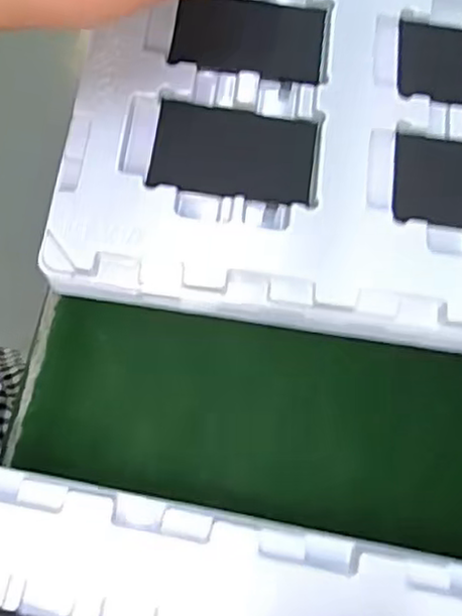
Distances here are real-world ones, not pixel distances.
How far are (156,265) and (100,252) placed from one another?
0.027 m

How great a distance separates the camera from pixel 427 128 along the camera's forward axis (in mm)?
356

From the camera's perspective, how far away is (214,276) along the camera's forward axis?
32.4 centimetres

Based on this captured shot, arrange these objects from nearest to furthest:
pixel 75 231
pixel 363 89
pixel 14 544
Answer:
pixel 14 544 → pixel 75 231 → pixel 363 89

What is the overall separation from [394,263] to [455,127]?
0.281ft

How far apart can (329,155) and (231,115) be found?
2.16 inches

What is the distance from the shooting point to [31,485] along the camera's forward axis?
0.299 m

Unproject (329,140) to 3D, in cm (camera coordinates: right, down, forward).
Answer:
(5.0, -8.6, 34.8)

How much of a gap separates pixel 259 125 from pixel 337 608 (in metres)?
0.224

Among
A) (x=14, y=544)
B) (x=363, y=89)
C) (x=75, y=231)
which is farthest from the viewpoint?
(x=363, y=89)

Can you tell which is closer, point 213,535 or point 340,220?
point 213,535

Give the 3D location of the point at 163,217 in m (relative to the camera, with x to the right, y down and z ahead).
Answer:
(-0.032, -0.044, 0.330)

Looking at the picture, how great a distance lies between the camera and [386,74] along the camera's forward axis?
359 mm

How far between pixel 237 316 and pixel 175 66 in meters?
0.133

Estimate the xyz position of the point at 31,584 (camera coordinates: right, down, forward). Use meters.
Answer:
(-0.080, 0.109, 0.289)

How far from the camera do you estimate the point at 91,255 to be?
12.58 inches

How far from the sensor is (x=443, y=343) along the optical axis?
14.04 inches

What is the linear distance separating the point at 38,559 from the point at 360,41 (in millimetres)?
294

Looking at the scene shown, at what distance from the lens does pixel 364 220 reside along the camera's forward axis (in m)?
0.337

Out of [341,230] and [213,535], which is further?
[341,230]

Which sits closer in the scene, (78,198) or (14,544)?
(14,544)

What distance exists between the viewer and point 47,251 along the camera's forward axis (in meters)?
0.324

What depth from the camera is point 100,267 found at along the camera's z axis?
324 millimetres
